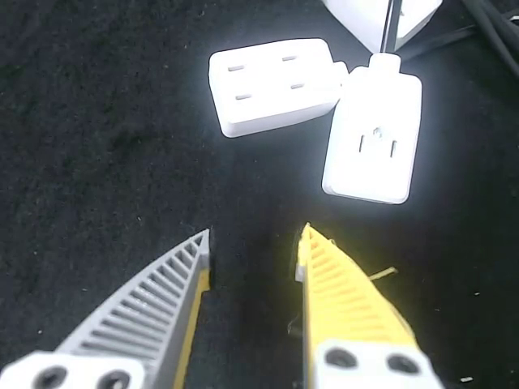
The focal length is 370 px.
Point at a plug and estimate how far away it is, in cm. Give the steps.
Position in the image: (278, 84)
Opposite edges: (213, 97), (346, 70)
Size in pixels = √((346 - 213)² + (97 - 70)²) = 136 px
True size ≈ 5.2 cm
Depth = focal length · true size / size in pixels = 370 · 5.2 / 136 = 14.1 cm
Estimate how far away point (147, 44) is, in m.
0.164
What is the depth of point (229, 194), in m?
0.153
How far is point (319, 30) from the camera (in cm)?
16.6
